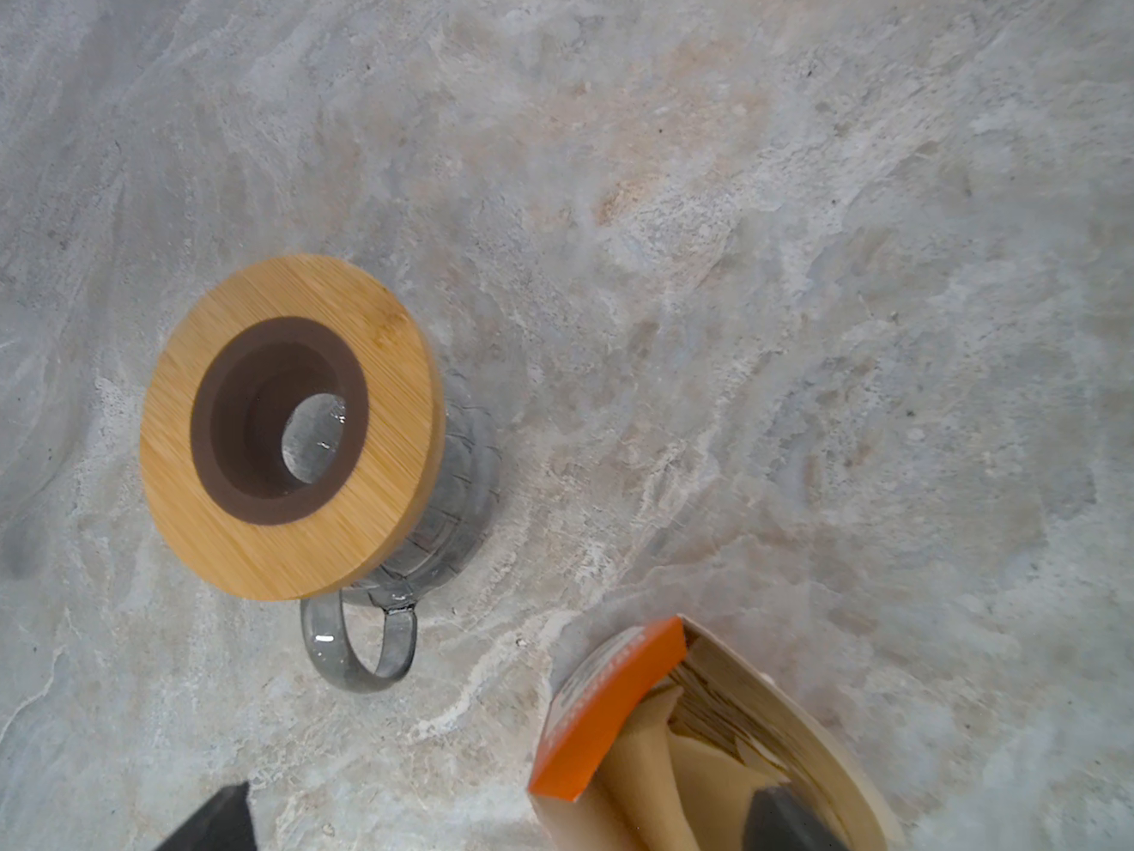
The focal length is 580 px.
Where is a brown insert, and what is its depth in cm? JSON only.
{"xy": [284, 363], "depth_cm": 18.6}
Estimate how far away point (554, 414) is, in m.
0.267
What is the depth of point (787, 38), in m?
0.264
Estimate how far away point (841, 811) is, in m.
0.153
